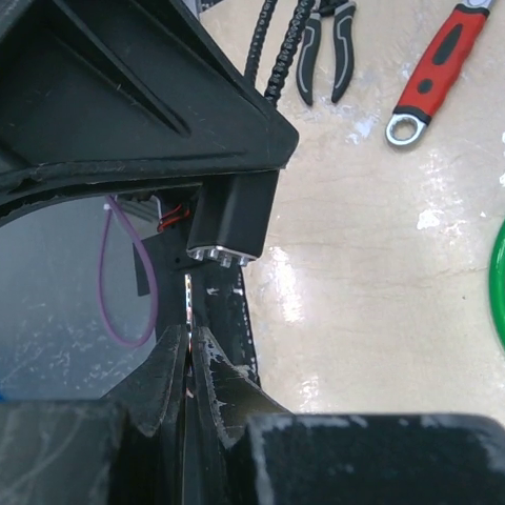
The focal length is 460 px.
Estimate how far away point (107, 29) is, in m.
0.119
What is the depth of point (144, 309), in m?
0.518
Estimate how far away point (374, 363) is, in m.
0.394
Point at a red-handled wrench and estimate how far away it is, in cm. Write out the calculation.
Location: (440, 63)
Edge pixels: (421, 60), (456, 79)
Size in pixels = √((456 - 421)² + (79 - 60)²) = 40 px
True size ≈ 3.5 cm
Distance = focal length · true size / size in pixels = 460 · 3.5 / 40 = 40.2 cm
